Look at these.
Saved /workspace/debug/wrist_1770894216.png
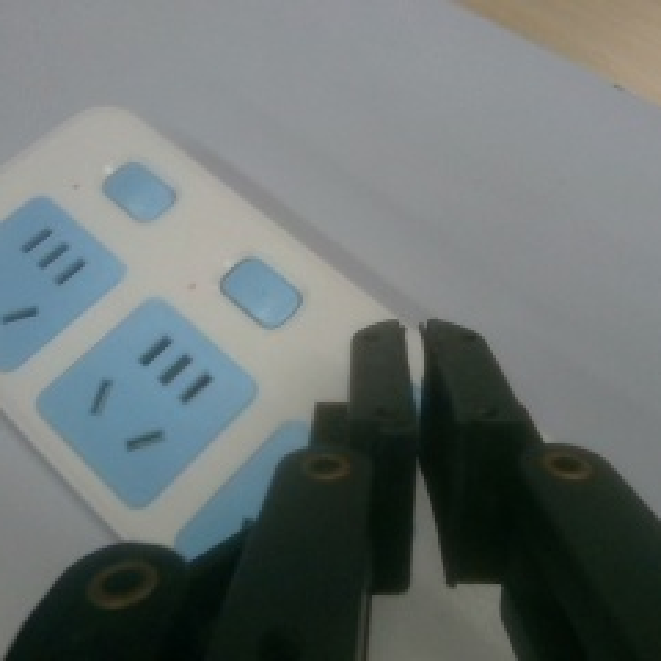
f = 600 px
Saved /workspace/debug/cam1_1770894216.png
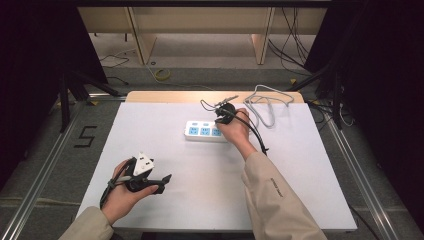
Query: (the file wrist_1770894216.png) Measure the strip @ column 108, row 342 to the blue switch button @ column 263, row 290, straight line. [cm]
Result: approximately 3.4 cm
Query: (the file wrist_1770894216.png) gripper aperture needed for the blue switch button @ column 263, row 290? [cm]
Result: approximately 1.1 cm
